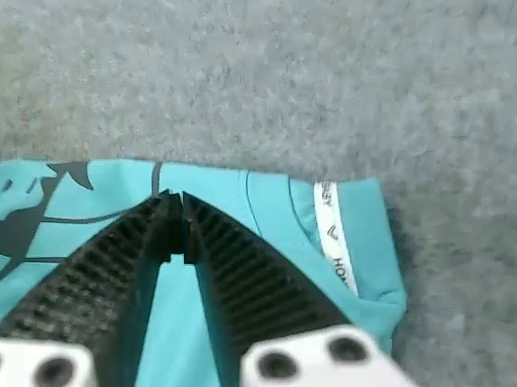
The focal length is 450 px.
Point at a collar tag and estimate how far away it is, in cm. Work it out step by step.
Pixel: (333, 231)
Opposite edges: (322, 182), (341, 277)
Size in pixels = √((341 − 322)² + (277 − 182)²) = 97 px
Real size ≈ 4.3 cm
Depth = focal length × real size ÷ size in pixels = 450 × 4.3 ÷ 97 = 19.9 cm
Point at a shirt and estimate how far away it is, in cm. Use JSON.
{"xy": [281, 219], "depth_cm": 21.4}
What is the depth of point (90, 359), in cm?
7.5
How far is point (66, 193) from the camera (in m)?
0.252
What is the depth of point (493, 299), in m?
0.187
